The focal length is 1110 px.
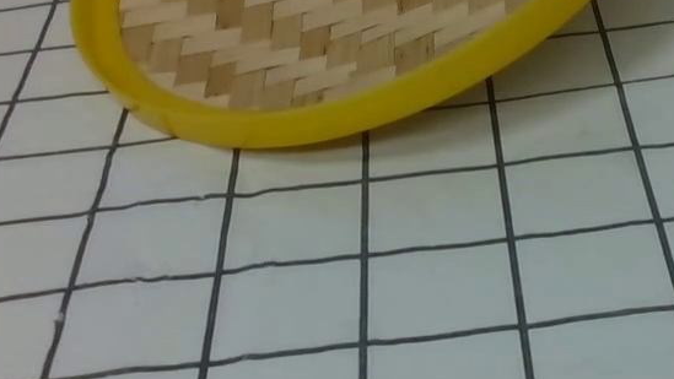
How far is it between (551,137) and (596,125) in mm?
17

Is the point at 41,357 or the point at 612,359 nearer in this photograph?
the point at 612,359

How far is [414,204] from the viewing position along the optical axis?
0.379 meters

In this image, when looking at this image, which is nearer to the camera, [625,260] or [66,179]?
[625,260]

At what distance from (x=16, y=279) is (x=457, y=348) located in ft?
0.500

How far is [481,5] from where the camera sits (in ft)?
1.360

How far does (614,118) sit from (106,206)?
184 millimetres

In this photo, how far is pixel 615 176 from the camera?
0.371 m

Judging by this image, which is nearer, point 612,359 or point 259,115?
point 612,359

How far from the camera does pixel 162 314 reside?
357 millimetres

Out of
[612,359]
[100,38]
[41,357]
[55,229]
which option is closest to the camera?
[612,359]

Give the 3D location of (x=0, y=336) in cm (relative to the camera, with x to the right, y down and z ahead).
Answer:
(-10.4, 4.6, 36.1)

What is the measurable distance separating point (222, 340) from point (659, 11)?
0.230 metres

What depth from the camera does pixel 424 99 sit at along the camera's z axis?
0.383 metres

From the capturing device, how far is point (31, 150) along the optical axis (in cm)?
44.0

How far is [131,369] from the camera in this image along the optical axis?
340 millimetres

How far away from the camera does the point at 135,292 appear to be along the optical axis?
36.7 cm

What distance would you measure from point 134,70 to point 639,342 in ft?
0.780

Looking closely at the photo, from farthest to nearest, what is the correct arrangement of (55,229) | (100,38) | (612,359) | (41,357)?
(100,38) → (55,229) → (41,357) → (612,359)

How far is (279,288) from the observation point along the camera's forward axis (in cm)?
35.7

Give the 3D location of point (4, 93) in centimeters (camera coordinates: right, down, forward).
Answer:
(-13.3, -3.8, 47.4)

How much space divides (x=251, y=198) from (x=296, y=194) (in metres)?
0.016

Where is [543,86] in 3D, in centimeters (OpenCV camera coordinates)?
(7.8, -4.0, 42.0)
